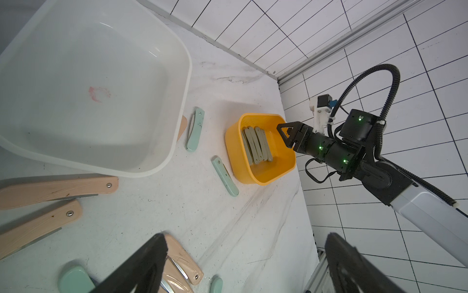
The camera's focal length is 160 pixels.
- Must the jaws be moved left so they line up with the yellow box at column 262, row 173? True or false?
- False
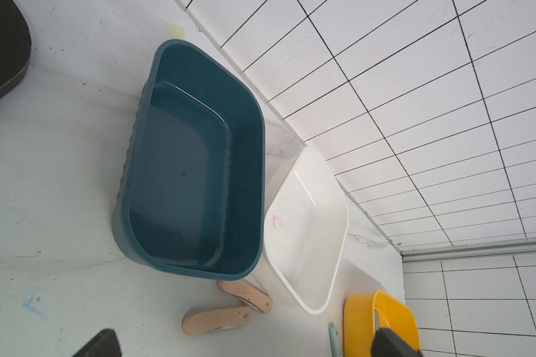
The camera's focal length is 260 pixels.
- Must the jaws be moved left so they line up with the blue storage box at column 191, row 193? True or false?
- True
